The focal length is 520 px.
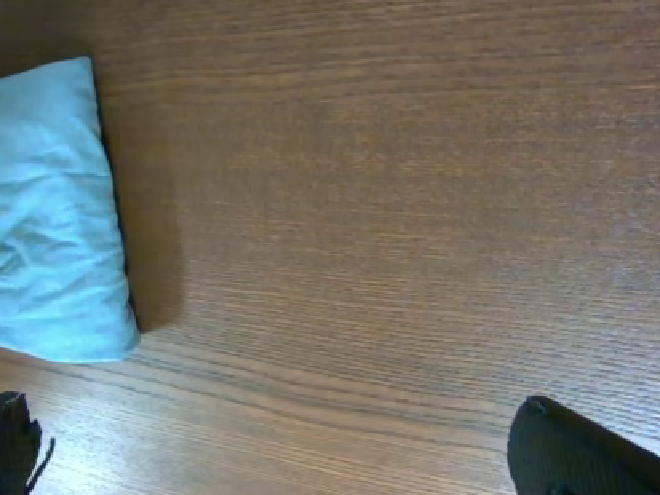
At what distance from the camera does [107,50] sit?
0.277m

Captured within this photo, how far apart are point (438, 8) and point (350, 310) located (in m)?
0.147

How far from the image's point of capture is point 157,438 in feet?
1.025

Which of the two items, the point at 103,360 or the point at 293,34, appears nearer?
the point at 293,34

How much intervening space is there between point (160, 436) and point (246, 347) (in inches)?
3.48

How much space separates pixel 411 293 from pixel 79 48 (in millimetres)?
230

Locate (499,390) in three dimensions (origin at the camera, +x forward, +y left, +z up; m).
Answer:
(0.254, -0.078, -0.067)

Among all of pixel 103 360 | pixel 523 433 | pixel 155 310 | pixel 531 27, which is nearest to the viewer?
pixel 523 433

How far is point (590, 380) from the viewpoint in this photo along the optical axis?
24.3cm

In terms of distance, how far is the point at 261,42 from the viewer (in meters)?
0.254

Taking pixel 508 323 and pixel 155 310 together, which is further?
pixel 155 310

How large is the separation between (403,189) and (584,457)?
17.9 cm

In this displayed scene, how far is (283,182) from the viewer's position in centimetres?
26.4

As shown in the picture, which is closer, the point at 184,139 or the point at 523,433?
the point at 523,433

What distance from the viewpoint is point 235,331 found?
0.936ft

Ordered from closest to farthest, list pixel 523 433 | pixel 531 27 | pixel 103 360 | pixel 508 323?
pixel 523 433
pixel 531 27
pixel 508 323
pixel 103 360

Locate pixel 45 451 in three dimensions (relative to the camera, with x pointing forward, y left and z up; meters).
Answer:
(0.339, 0.196, -0.141)

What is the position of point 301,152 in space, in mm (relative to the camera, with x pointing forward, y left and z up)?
(259, 15, 48)

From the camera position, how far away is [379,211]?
0.833 ft

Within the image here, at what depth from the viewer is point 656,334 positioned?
0.234 m

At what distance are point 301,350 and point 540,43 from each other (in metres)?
0.182

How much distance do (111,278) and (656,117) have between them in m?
0.262

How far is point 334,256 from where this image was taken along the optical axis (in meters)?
0.263
